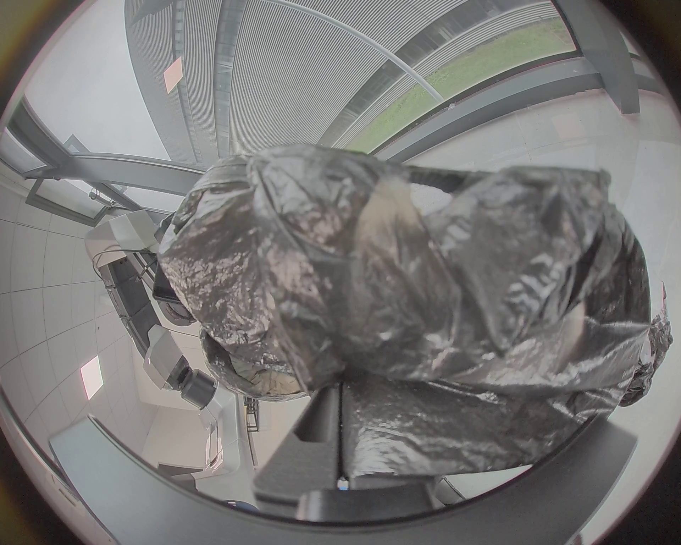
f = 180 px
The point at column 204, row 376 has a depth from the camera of 333 millimeters.
